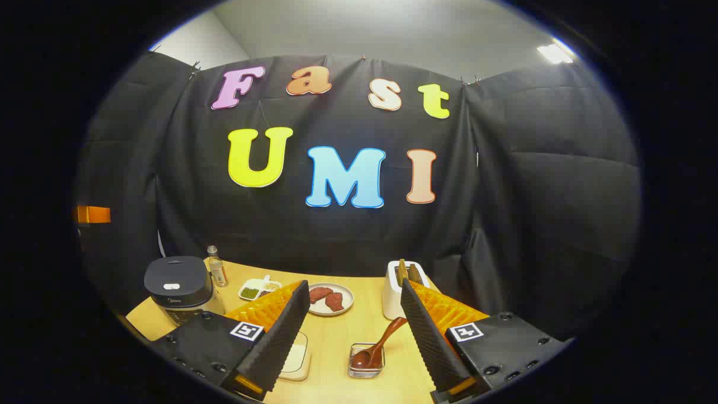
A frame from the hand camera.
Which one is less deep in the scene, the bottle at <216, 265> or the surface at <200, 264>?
The surface at <200, 264>
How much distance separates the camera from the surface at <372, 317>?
Around 52.5 cm
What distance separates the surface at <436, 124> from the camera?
Around 96.7 cm
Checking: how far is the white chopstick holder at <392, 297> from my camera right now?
Around 49.7 cm
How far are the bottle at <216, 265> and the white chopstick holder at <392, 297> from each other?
Around 66.7 cm
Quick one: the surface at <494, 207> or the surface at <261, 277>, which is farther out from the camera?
The surface at <494, 207>
